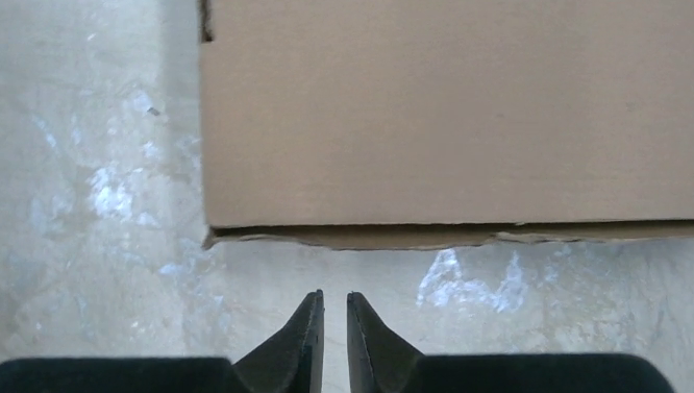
Input: Which has the lower depth value, pixel (45,269) or pixel (598,323)?
Output: pixel (45,269)
Input: Is the camera closer to pixel (420,116) than to pixel (168,340)? Write 1 for yes and 0 for no.
Output: 1
Input: Judging from the image, how far is pixel (544,306) from pixel (420,116)?
Output: about 14.6 centimeters
Input: Compute the norm of the vector from pixel (45,269) to pixel (478,264).
Output: about 21.0 centimeters
Input: Compute the depth of pixel (478,264) in camera coordinates.
Output: about 23.5 centimeters
Input: What's the z-distance of pixel (419,274) from the camera?
Output: about 23.1 centimeters
Input: Depth estimate for pixel (544,306), please.
Output: about 24.3 centimeters
Input: How far is pixel (419,274) located from pixel (598,323)?
Output: about 10.9 centimeters
